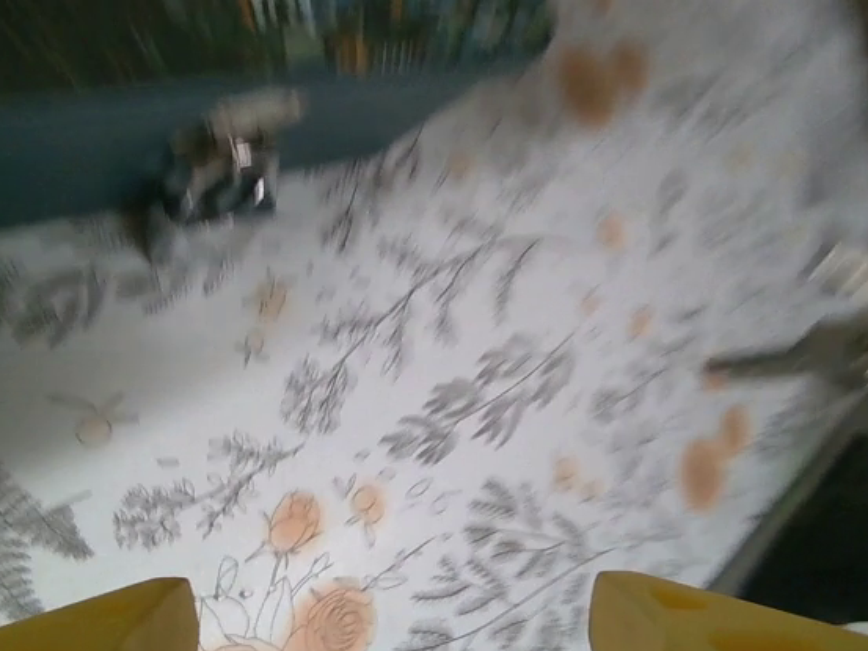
**After spinning the image a half circle, would the blue box @ (18, 165) lie left or right of centre?**
right

**Which way, right or left, should you tell someone standing behind the camera and facing the same way to turn so the blue box @ (18, 165) is straight ahead?**
left

